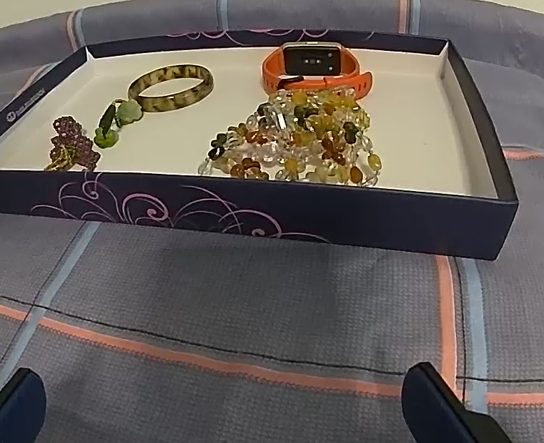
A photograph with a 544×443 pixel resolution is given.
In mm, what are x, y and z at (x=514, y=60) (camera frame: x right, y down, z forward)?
(224, -148, 338)

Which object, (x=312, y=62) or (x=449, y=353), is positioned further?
(x=312, y=62)

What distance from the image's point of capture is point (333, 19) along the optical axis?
360 millimetres

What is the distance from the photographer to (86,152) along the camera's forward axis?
250 mm

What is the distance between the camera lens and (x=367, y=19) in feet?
1.16

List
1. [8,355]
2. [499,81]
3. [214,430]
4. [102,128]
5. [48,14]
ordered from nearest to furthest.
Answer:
[214,430], [8,355], [102,128], [499,81], [48,14]

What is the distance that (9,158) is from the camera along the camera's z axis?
0.25m

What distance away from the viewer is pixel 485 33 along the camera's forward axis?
1.091 feet

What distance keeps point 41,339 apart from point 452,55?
0.979 feet

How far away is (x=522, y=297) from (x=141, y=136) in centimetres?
22.6

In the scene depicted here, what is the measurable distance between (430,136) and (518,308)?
0.12 meters

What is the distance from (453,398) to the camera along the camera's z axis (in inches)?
3.31

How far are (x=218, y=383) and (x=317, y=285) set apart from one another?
0.05 metres

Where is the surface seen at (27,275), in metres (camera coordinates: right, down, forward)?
(-0.113, 0.024, 0.180)

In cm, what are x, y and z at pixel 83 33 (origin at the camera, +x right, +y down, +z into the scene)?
(-19.5, -20.6, 40.7)

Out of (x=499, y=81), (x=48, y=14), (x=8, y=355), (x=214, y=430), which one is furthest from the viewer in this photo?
(x=48, y=14)

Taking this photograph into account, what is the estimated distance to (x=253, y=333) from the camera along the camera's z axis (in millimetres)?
154

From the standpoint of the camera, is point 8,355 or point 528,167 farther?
point 528,167

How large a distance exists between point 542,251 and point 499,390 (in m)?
0.08

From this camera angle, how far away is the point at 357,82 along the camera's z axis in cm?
26.5

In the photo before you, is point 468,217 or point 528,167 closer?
point 468,217

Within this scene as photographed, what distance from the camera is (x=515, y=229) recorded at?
0.18 metres

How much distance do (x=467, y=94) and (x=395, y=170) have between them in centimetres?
7.5
